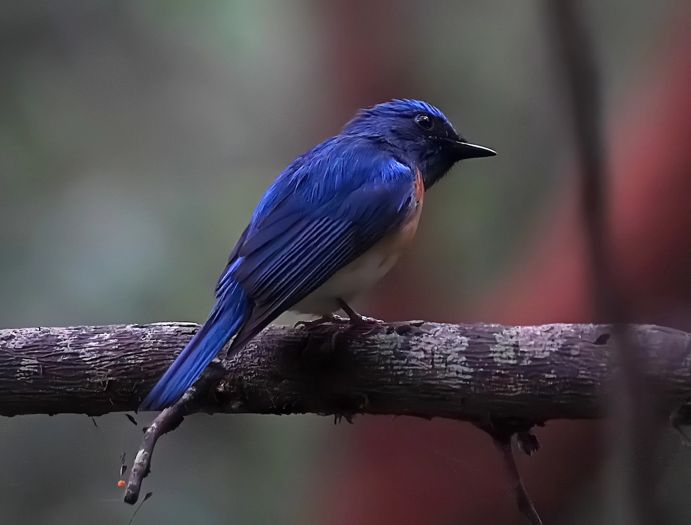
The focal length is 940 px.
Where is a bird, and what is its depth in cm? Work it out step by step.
Position in the image: (325, 231)
Edges: (139, 408), (443, 116)
Size in the image = √((443 - 139)² + (408 - 116)²) = 422 px
Actual size ≈ 12.0 cm
Distance = focal length × actual size / size in the image = 940 × 12.0 / 422 = 26.7 cm
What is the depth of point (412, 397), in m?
0.25
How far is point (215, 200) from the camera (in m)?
0.33
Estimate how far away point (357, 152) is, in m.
0.28
